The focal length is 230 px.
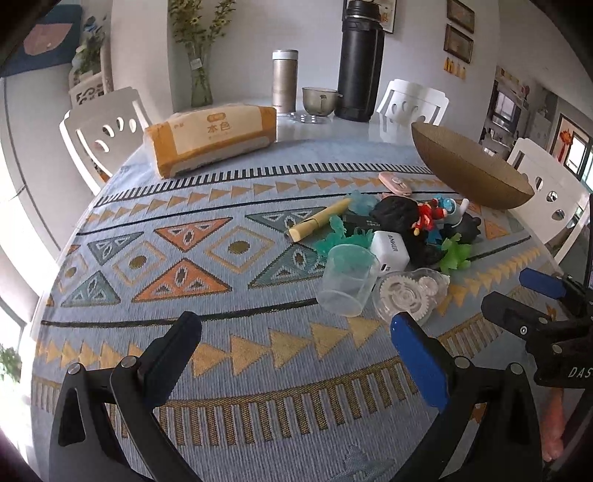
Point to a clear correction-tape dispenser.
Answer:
[408, 293]

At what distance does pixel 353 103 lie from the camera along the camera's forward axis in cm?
52.2

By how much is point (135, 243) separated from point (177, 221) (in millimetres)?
51

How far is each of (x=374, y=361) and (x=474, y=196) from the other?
0.301 meters

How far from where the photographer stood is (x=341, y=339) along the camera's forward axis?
0.139m

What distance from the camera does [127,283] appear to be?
15.7cm

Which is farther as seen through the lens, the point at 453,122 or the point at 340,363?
the point at 453,122

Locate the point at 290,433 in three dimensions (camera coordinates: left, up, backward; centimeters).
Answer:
(0.2, -10.3, -9.5)

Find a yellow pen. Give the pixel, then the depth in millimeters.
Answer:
[319, 221], 200 millimeters

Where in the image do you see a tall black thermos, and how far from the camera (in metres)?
(360, 63), 0.430 metres

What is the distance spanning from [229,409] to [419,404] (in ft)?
0.384

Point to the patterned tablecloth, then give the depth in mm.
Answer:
(222, 260), 183 mm

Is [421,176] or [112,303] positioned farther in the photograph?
[421,176]

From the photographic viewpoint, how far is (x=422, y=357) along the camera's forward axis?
0.227ft

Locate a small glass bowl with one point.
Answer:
[320, 100]

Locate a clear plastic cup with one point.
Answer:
(347, 280)

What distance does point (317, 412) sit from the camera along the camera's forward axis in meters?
0.105

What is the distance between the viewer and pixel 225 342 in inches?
5.27

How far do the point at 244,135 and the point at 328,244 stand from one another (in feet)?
0.755

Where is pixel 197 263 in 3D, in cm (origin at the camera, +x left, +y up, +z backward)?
(8.1, -1.3, -17.9)

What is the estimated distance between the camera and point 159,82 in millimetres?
537

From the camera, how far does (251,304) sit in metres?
0.155

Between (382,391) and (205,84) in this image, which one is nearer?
(382,391)
